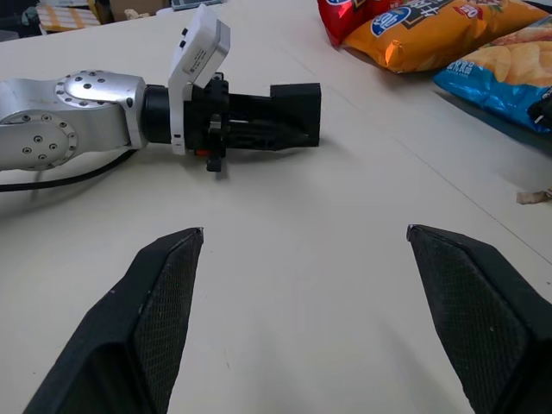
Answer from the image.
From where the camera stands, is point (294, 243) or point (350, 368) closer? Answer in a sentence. That would be point (350, 368).
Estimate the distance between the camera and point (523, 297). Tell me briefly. About 6.3 cm.
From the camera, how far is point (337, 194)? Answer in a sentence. That's 28.7 cm.
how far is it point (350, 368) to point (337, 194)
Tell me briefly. Straight line: 14.2 cm.
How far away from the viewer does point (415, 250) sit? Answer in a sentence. I'd say 10.2 cm.
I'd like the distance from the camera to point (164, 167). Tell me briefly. Close to 31.0 cm.
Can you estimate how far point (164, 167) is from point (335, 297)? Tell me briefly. ~19.1 cm
